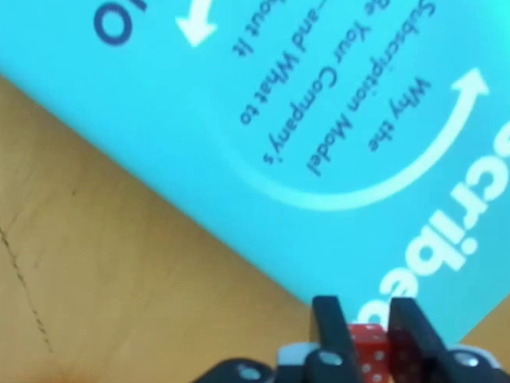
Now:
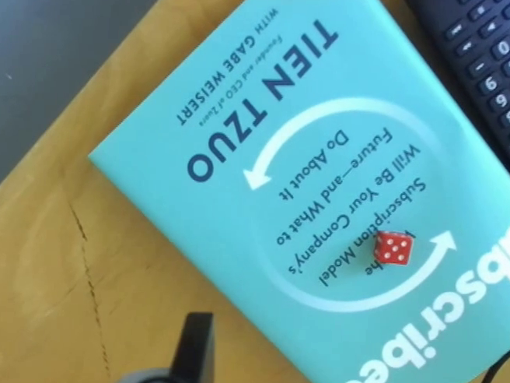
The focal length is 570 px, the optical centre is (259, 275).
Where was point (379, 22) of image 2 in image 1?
out of view
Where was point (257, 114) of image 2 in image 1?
out of view
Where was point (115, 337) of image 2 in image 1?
[49, 296]
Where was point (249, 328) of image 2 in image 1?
[226, 257]
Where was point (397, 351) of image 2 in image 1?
[426, 252]
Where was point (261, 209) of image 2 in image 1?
[212, 75]
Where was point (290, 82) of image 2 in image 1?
out of view
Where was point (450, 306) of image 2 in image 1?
[489, 176]
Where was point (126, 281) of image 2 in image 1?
[48, 217]
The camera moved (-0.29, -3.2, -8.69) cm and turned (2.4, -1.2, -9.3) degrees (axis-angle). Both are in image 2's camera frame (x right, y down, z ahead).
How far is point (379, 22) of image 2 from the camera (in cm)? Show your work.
Same point in image 1: out of view, so can't triangulate
Depth ≈ 28.4 cm
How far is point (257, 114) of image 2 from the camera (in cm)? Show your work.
Same point in image 1: out of view, so can't triangulate
Depth ≈ 28.9 cm
